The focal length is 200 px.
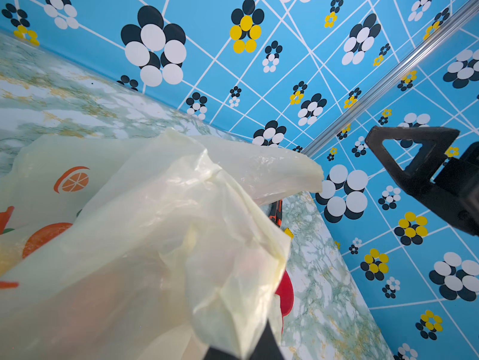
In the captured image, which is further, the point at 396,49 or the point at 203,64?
the point at 396,49

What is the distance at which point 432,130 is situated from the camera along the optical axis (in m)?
0.174

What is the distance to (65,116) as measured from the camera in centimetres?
35.8

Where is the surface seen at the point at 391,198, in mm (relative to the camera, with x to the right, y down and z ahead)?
(530, 59, 702)

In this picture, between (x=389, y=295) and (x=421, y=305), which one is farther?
(x=389, y=295)

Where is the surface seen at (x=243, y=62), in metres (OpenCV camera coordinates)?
(0.012, -0.322, 0.573)

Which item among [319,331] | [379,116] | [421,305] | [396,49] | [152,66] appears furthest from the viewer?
[379,116]

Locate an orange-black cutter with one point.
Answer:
(277,211)

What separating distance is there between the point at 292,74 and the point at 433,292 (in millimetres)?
741

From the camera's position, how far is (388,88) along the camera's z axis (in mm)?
750

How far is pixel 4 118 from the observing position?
297 mm

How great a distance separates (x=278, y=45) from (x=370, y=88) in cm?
45.5

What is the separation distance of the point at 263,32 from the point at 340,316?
28.92 inches

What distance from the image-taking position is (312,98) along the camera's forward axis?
2.427 feet

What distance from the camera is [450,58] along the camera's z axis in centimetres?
63.2

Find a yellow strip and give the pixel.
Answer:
[288, 232]

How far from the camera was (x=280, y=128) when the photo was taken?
81.7 centimetres

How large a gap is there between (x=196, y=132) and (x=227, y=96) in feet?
0.522

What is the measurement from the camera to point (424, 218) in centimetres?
63.2
